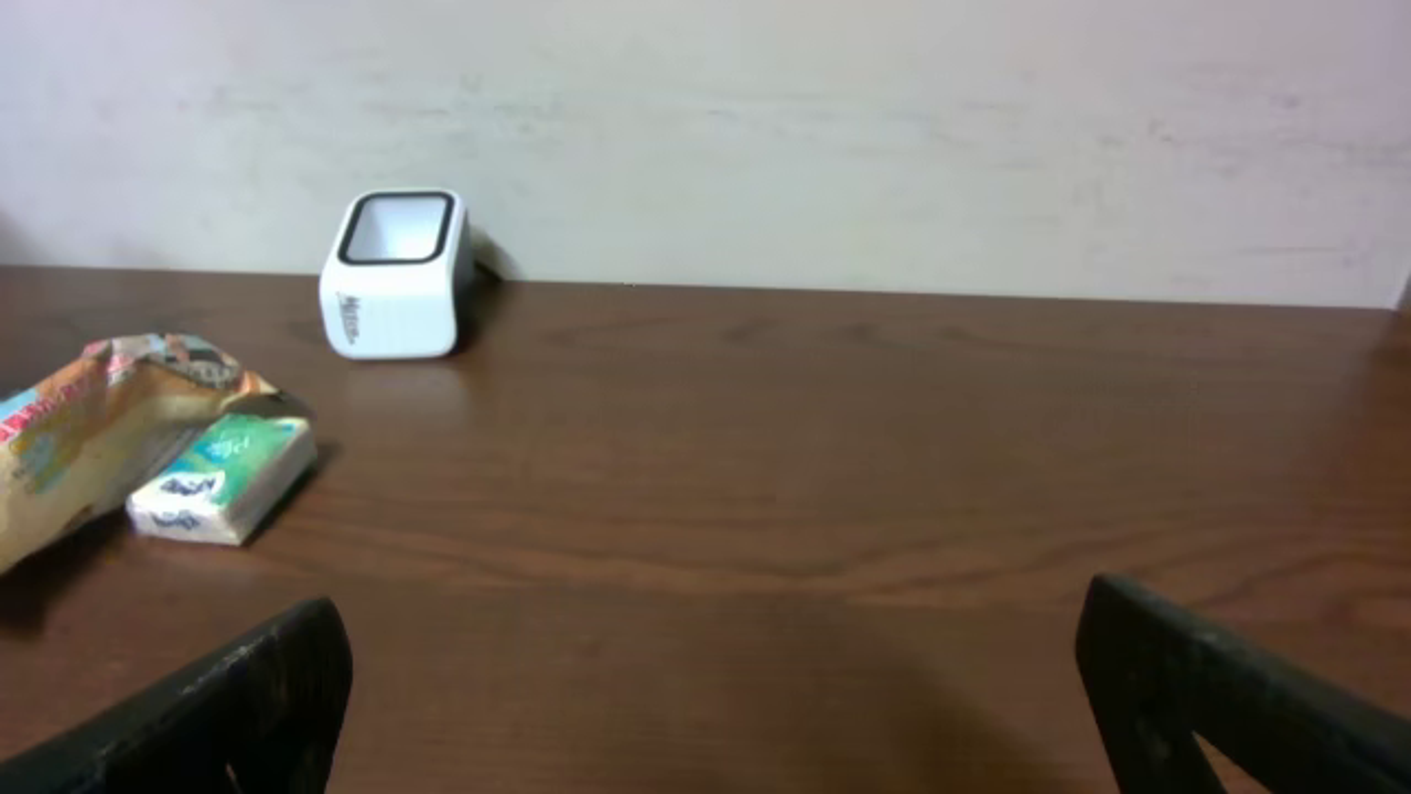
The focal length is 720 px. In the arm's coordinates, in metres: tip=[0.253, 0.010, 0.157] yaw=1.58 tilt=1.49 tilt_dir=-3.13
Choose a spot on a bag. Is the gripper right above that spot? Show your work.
Bag: pixel (91, 431)
Where the gripper would land: below the picture
Offset right in the picture ~ -0.286 m
Offset up in the picture ~ 0.213 m
Picture right, in the arm's axes = (cos(yaw), sin(yaw)) = (cos(1.58), sin(1.58)) = (-0.009, 1.000)
Picture up, in the arm's axes = (-sin(yaw), cos(yaw)) = (-1.000, -0.009)
Move = offset right * picture right + offset up * picture up = -0.286 * (-0.009, 1.000) + 0.213 * (-1.000, -0.009) = (-0.210, -0.288) m
Target = tip + move = (0.253, 0.010) + (-0.210, -0.288) = (0.043, -0.278) m
Distance to move = sqrt((-0.210)**2 + (-0.288)**2) = 0.356 m
Lined up (within 0.02 m)? 0.356 >= 0.02, so no
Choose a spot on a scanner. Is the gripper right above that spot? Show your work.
Scanner: pixel (397, 270)
Where the gripper would land: below the picture
Offset right in the picture ~ -0.201 m
Offset up in the picture ~ 0.382 m
Picture right, in the arm's axes = (cos(yaw), sin(yaw)) = (cos(1.58), sin(1.58)) = (-0.009, 1.000)
Picture up, in the arm's axes = (-sin(yaw), cos(yaw)) = (-1.000, -0.009)
Move = offset right * picture right + offset up * picture up = -0.201 * (-0.009, 1.000) + 0.382 * (-1.000, -0.009) = (-0.380, -0.204) m
Target = tip + move = (0.253, 0.010) + (-0.380, -0.204) = (-0.127, -0.194) m
Distance to move = sqrt((-0.380)**2 + (-0.204)**2) = 0.431 m
Lined up (within 0.02 m)? 0.431 >= 0.02, so no
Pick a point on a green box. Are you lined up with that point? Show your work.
Green box: pixel (221, 477)
Where the gripper would land: below the picture
Offset right in the picture ~ -0.229 m
Offset up in the picture ~ 0.208 m
Picture right, in the arm's axes = (cos(yaw), sin(yaw)) = (cos(1.58), sin(1.58)) = (-0.009, 1.000)
Picture up, in the arm's axes = (-sin(yaw), cos(yaw)) = (-1.000, -0.009)
Move = offset right * picture right + offset up * picture up = -0.229 * (-0.009, 1.000) + 0.208 * (-1.000, -0.009) = (-0.206, -0.231) m
Target = tip + move = (0.253, 0.010) + (-0.206, -0.231) = (0.047, -0.221) m
Distance to move = sqrt((-0.206)**2 + (-0.231)**2) = 0.310 m
Lined up (within 0.02 m)? 0.310 >= 0.02, so no
